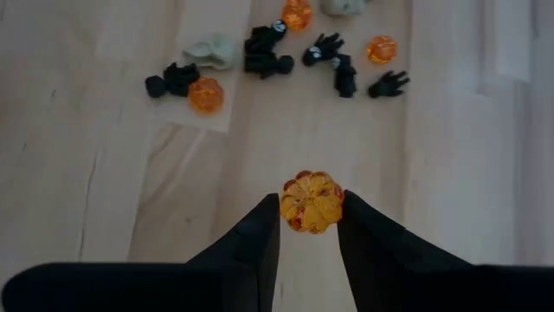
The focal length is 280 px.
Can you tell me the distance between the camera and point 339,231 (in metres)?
0.10

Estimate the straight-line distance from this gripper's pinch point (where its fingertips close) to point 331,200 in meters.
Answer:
0.01

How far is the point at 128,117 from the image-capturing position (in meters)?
0.18

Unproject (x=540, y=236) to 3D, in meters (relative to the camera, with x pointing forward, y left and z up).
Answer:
(0.244, -0.229, -0.068)

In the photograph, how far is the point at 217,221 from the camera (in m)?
0.18

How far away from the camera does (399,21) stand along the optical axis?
0.788 feet

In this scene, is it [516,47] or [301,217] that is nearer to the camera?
[301,217]

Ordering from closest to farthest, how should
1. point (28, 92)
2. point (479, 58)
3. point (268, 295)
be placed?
point (268, 295)
point (28, 92)
point (479, 58)

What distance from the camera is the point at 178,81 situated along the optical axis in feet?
0.59

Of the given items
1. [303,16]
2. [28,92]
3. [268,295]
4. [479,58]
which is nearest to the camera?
[268,295]

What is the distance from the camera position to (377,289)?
7.0 cm

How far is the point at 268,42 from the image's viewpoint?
7.74 inches

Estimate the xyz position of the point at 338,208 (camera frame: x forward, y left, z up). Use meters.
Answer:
(0.098, -0.021, -0.018)

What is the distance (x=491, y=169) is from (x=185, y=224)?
0.826 ft

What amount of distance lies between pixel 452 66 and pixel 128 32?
0.850ft

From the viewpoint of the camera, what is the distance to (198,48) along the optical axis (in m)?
0.18

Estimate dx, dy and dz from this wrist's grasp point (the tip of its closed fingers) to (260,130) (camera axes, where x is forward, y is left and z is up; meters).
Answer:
(0.087, 0.022, 0.037)

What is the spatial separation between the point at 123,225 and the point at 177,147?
0.06 m

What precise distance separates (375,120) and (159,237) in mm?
173

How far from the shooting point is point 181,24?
0.631ft

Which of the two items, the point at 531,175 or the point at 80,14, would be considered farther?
the point at 531,175

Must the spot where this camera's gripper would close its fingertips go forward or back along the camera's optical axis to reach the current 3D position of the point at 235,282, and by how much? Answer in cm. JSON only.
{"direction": "back", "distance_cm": 6.3}

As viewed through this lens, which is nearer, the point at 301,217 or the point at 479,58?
the point at 301,217

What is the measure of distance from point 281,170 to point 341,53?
0.343 ft

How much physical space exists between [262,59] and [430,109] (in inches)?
5.74

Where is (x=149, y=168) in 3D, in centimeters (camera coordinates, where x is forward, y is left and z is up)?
(17.5, 7.9, -0.7)

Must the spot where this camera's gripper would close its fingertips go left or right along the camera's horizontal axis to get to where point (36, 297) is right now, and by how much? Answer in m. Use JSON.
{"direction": "left", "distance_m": 0.043}
